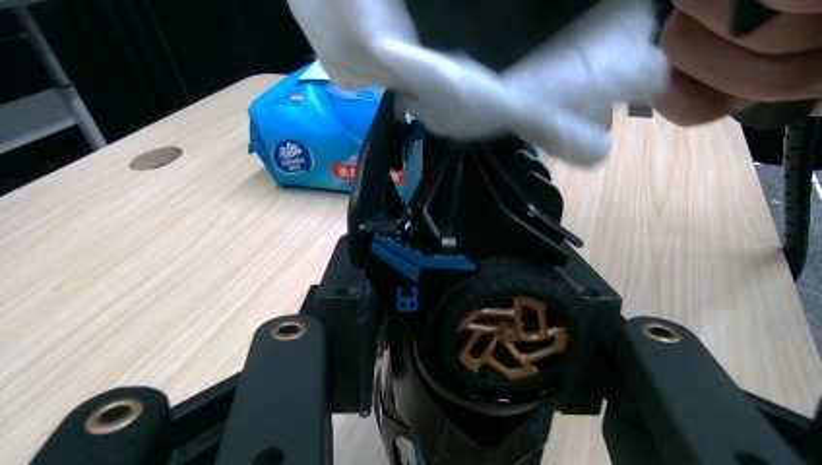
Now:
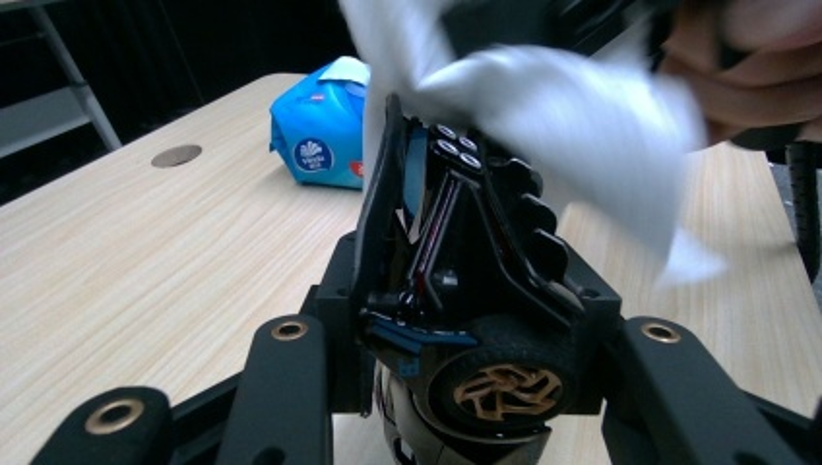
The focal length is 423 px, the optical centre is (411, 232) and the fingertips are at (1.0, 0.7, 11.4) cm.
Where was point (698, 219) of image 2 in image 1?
[684, 223]
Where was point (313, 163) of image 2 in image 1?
[292, 165]
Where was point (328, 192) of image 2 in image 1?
[309, 195]
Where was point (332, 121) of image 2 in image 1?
[311, 121]
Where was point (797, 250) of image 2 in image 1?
[784, 257]
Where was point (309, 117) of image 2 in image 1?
[288, 118]
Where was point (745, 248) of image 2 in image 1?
[731, 255]
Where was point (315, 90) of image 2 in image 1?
[294, 90]
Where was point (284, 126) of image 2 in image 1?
[262, 128]
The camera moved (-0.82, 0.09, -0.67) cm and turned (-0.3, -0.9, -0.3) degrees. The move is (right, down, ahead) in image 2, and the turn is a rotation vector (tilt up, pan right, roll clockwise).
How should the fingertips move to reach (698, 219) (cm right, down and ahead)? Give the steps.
In image 1: (684, 223)
Lens distortion: small
Without the rotation = (684, 223) rotated by (0.3, 0.9, 0.3) degrees = (694, 222)
Disparity in x = 694 - 698 = -4 px, too small to triangulate
Depth ≈ 28.3 cm
Right of the camera ≈ 19.5 cm
Down from the camera ≈ -0.9 cm
Offset = (right, down, depth) - fingertips = (19.5, -0.9, 28.3) - (1.0, 0.7, 11.4) = (18.5, -1.6, 16.9) cm
Between the fingers? no
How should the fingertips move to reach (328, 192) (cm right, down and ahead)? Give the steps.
In image 1: (309, 195)
Lens distortion: small
Without the rotation = (309, 195) rotated by (0.3, 0.9, 0.3) degrees = (316, 192)
Disparity in x = 316 - 328 = -12 px
Pixels from centre = 316 - 411 = -95 px
Depth = (focal length * move right - pixels from centre * move ahead) / disparity = (423 * (-0.82) - (-95) * (-0.67)) / (-12) = (-346.86 - 63.65) / (-12) = -410.51 / (-12) = 34.2 cm
Right of the camera = (x - centre x) * depth / focal length = (328 - 411) * 34.2 / 423 = -6.7 cm
Down from the camera = (y - centre y) * depth / focal length = (192 - 232) * 34.2 / 423 = -3.2 cm
Offset = (right, down, depth) - fingertips = (-6.7, -3.2, 34.2) - (1.0, 0.7, 11.4) = (-7.7, -3.9, 22.8) cm
Between the fingers? no
